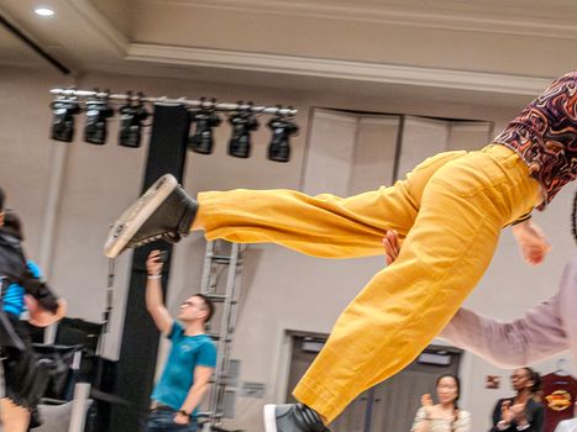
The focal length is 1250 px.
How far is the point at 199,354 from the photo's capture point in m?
8.98

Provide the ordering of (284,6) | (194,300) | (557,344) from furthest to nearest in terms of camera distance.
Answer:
1. (284,6)
2. (194,300)
3. (557,344)

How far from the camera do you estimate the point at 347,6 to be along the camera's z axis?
11363 millimetres

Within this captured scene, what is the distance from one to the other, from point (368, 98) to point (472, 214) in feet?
29.3

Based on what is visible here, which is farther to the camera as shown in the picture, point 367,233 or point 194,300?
point 194,300

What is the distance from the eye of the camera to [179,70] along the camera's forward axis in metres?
12.1

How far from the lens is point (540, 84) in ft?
35.9

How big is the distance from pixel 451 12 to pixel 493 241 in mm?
8258

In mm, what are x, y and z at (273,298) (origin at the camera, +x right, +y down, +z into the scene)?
(-136, 772, 11875)

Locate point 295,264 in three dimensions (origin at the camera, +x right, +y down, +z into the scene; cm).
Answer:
(7, 46, 1199)

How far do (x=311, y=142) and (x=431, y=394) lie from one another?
8.61ft

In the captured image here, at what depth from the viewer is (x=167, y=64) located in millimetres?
11851

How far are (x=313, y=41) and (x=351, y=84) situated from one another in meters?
0.51

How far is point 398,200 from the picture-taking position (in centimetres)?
346

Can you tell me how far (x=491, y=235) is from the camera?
3.11 meters

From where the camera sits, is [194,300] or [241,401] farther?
[241,401]

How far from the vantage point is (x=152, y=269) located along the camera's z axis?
7.77 meters

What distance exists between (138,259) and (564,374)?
405cm

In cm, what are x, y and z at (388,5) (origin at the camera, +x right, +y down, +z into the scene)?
(89, -186, 1124)

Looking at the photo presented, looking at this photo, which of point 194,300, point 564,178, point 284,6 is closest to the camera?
point 564,178

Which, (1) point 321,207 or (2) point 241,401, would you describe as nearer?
(1) point 321,207

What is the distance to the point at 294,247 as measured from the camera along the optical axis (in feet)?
11.3

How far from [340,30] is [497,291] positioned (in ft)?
9.06
